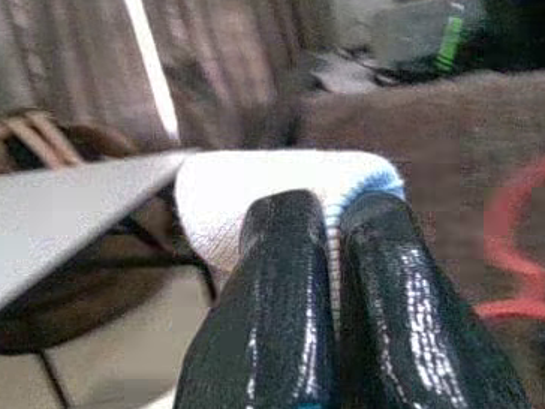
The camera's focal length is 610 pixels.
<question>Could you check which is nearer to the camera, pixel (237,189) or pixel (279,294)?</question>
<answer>pixel (279,294)</answer>
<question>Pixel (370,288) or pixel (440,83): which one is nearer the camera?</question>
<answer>pixel (370,288)</answer>
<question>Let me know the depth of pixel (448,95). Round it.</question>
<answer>21 inches</answer>
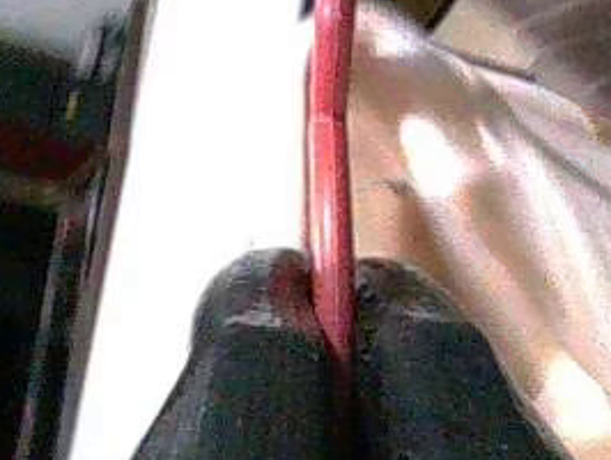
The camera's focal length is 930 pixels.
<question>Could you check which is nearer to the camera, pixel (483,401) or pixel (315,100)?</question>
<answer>pixel (483,401)</answer>
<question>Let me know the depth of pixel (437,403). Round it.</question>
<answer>3 inches</answer>
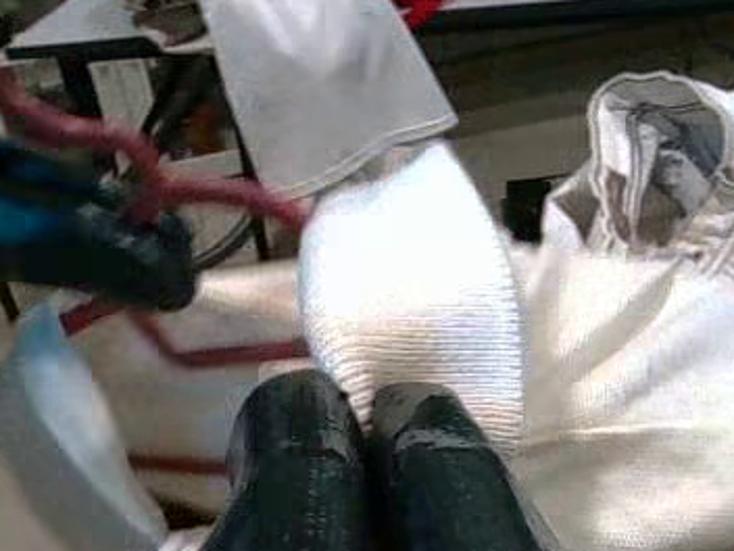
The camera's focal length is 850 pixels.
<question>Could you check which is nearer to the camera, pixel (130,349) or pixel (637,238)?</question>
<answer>pixel (130,349)</answer>
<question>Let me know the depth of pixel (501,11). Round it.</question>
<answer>36 inches</answer>
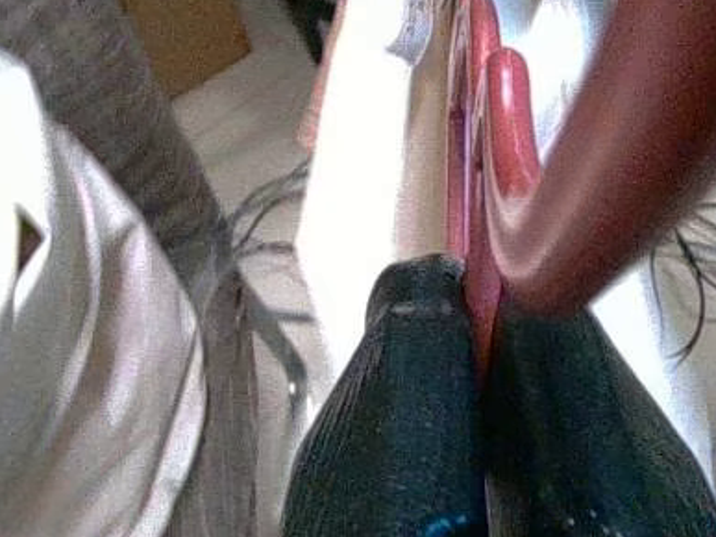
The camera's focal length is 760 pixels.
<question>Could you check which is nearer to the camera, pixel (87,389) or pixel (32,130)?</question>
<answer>pixel (32,130)</answer>
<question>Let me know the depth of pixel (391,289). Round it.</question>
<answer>3 inches</answer>
